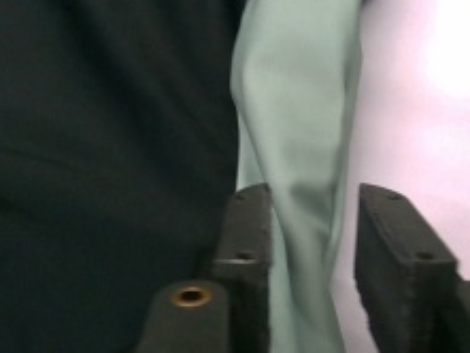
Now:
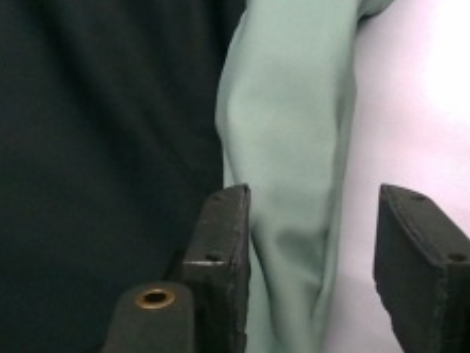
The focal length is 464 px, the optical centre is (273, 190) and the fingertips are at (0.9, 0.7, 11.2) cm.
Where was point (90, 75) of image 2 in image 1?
[108, 49]
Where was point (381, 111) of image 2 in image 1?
[385, 80]
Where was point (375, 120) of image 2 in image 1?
[378, 89]
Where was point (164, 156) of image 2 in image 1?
[180, 125]
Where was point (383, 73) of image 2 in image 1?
[387, 43]
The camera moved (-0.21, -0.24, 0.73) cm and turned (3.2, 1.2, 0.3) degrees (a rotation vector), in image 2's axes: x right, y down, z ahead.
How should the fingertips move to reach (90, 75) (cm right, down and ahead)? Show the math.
In image 1: (108, 49)
Lens distortion: small
Without the rotation = (108, 49) rotated by (-3.2, -1.2, -0.3) degrees = (99, 77)
Shift in x = 99 - 90 = 9 px, too small to triangulate
Depth ≈ 18.6 cm
Right of the camera = (x - centre x) * depth / focal length = (90 - 273) * 18.6 / 464 = -7.3 cm
Down from the camera = (y - centre y) * depth / focal length = (75 - 190) * 18.6 / 464 = -4.6 cm
Offset = (right, down, depth) - fingertips = (-7.3, -4.6, 18.6) - (0.9, 0.7, 11.2) = (-8.2, -5.3, 7.4) cm
Between the fingers? no
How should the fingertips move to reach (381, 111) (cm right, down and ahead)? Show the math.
In image 1: (385, 80)
Lens distortion: small
Without the rotation = (385, 80) rotated by (-3.2, -1.2, -0.3) degrees = (373, 107)
Shift in x = 373 - 381 = -8 px, too small to triangulate
Depth ≈ 17.9 cm
Right of the camera = (x - centre x) * depth / focal length = (381 - 273) * 17.9 / 464 = 4.2 cm
Down from the camera = (y - centre y) * depth / focal length = (111 - 190) * 17.9 / 464 = -3.0 cm
Offset = (right, down, depth) - fingertips = (4.2, -3.0, 17.9) - (0.9, 0.7, 11.2) = (3.3, -3.7, 6.7) cm
Between the fingers? no
